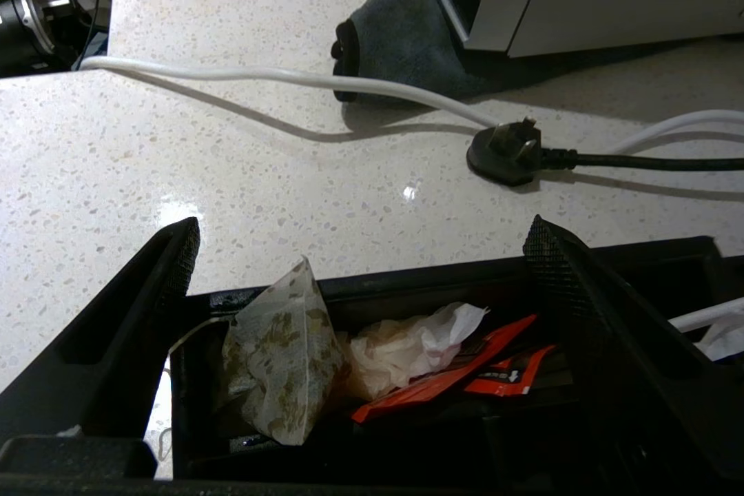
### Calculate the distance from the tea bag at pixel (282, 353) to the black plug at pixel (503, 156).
19.6cm.

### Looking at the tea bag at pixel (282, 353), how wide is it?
3.2cm.

